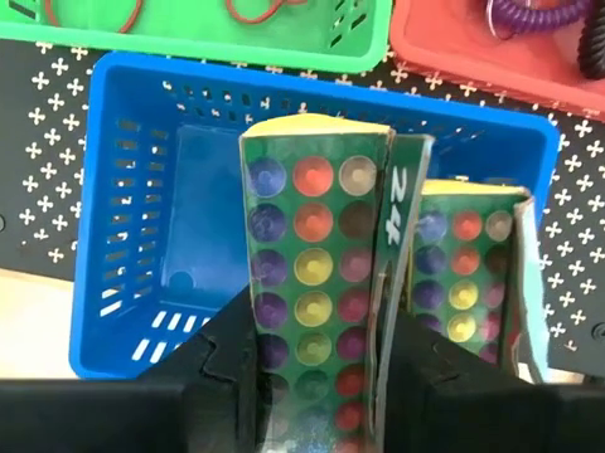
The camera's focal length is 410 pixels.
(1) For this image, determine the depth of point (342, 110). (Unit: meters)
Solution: about 0.140 m
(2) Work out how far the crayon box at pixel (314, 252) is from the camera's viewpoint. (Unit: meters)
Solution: about 0.074 m
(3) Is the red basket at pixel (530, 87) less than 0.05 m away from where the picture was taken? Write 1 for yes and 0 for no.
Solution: 0
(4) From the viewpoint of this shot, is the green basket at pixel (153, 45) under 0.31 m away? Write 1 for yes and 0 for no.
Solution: 1
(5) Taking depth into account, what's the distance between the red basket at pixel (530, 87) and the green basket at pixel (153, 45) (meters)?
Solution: about 0.120 m
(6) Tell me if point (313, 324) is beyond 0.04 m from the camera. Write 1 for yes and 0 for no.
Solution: 1
